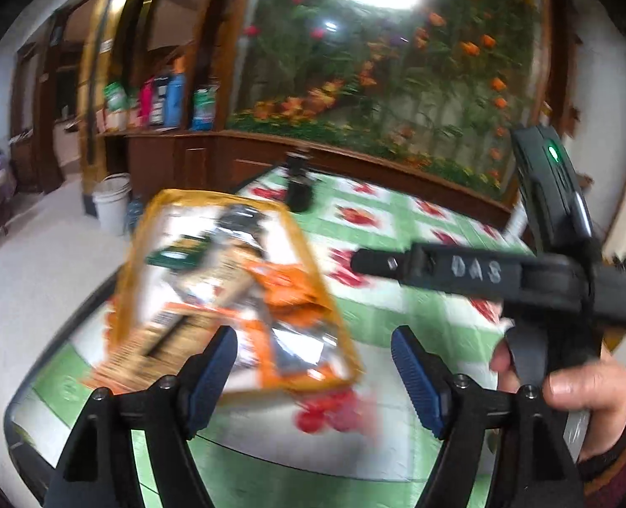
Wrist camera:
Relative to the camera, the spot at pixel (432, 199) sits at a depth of 133.0 cm.
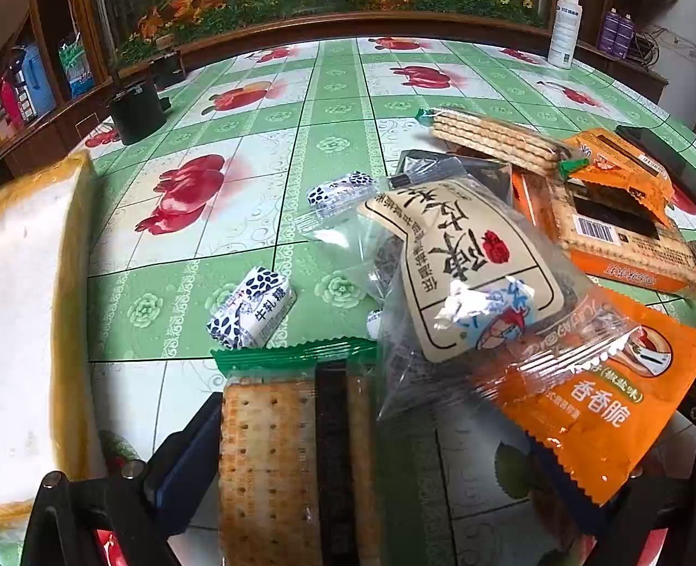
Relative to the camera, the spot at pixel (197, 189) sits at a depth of 21.0 cm.
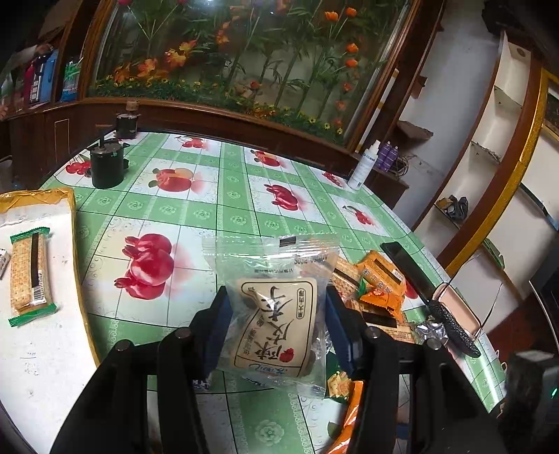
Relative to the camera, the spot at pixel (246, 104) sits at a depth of 107.9 cm.
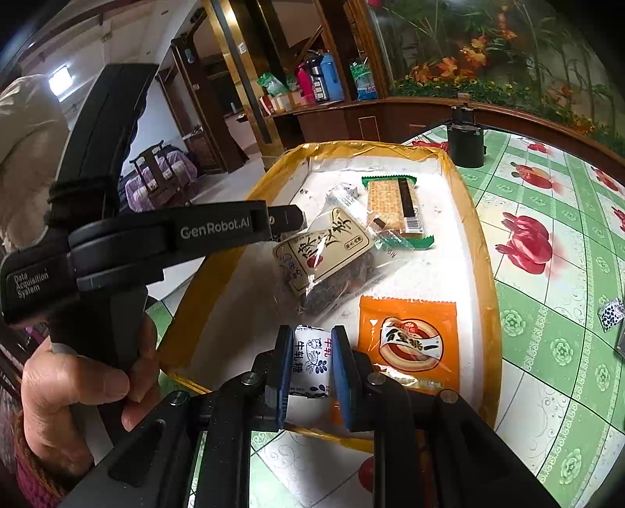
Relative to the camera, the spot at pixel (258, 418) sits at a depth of 6.6 cm.
